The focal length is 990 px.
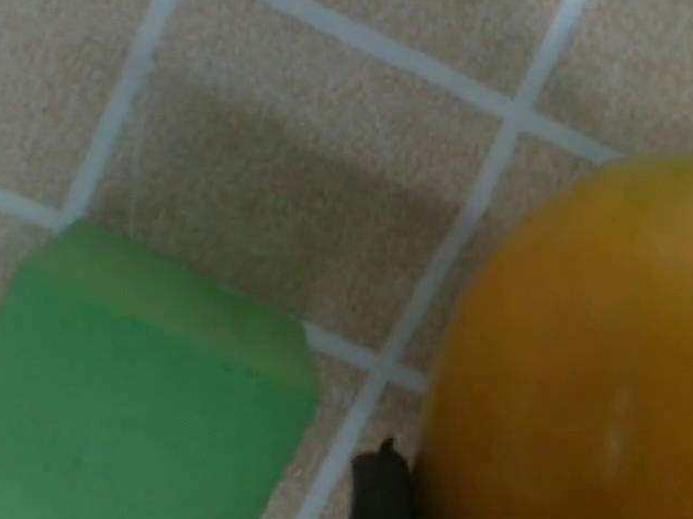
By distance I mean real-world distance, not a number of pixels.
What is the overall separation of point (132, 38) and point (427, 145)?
42 millimetres

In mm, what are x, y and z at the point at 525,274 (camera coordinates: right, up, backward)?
(18, -2, -104)

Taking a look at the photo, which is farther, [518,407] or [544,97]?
[544,97]

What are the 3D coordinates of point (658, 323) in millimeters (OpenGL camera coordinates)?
(29, -6, -96)

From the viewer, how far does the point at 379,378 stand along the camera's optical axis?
142mm

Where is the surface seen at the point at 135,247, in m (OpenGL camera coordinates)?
(-0.028, 0.002, -0.130)

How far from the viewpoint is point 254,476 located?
103 millimetres

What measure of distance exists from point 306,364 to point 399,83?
0.140ft

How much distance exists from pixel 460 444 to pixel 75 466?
4.0 centimetres

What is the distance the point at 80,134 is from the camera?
5.14 inches

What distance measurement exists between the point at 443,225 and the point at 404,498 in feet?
0.145

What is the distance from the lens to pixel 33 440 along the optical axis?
0.327 feet

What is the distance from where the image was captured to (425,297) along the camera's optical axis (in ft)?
0.460

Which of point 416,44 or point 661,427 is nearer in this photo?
point 661,427

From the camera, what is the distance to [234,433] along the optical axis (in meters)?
0.103

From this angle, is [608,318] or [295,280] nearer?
[608,318]

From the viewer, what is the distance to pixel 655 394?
3.68 inches

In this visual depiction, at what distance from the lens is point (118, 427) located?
100 millimetres

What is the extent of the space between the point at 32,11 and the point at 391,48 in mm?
47

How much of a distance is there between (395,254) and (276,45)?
0.033 metres

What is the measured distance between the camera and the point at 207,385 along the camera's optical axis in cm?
10.2
